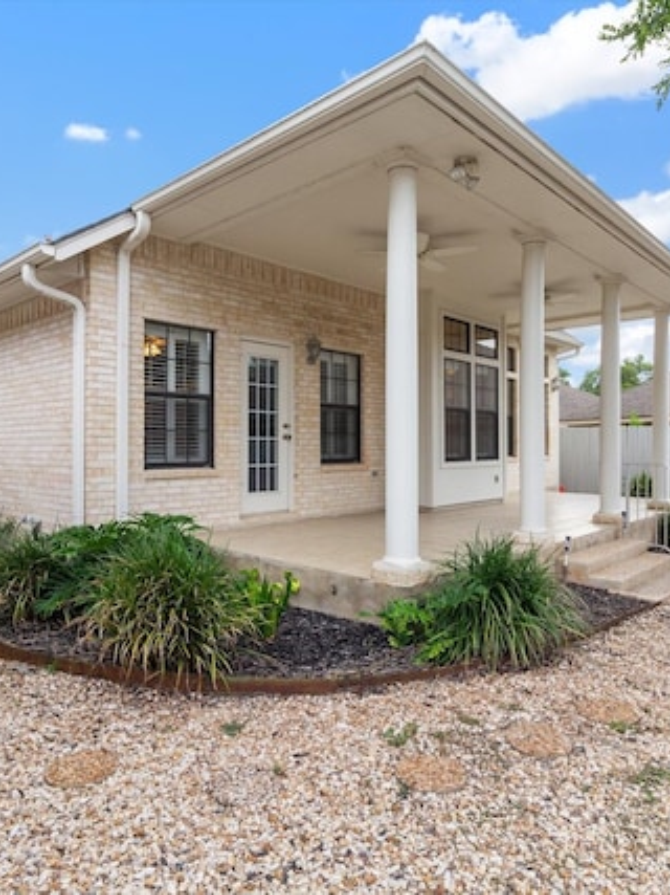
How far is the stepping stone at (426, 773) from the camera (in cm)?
256.7
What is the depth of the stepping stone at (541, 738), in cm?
286.9
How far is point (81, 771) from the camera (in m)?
2.62
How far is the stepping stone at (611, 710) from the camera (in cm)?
318.7
